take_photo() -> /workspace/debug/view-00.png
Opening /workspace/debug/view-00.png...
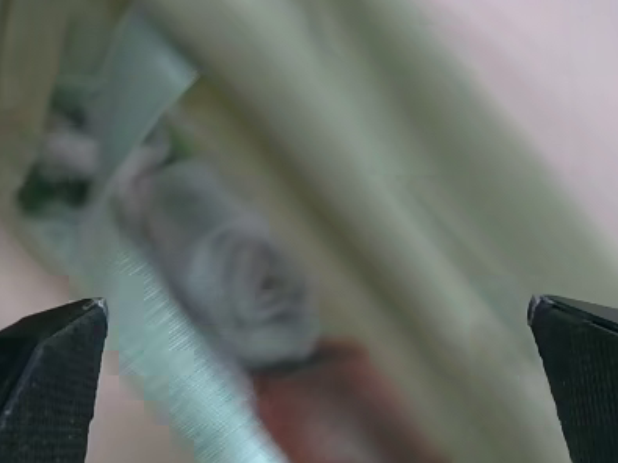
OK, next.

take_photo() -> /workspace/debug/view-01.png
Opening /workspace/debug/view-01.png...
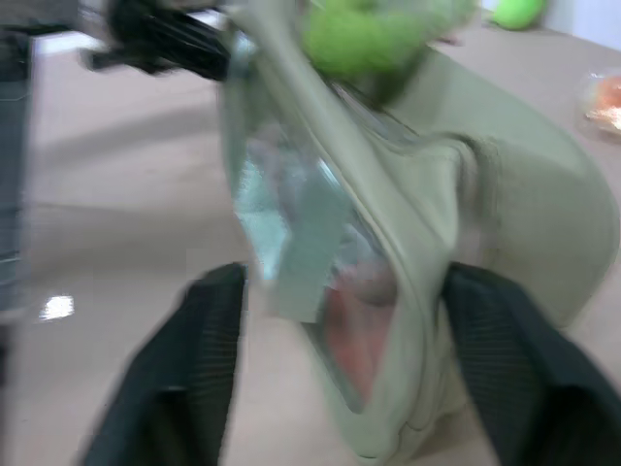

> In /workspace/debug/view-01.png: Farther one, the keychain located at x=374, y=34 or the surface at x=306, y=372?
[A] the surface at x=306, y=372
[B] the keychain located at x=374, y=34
[A] the surface at x=306, y=372
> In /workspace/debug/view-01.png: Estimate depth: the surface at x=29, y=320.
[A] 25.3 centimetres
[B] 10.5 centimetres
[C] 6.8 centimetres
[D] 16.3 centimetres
[A] 25.3 centimetres
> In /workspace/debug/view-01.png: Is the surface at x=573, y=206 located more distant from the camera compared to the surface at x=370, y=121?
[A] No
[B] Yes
[A] No
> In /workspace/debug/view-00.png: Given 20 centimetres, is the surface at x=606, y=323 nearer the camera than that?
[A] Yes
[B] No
[A] Yes
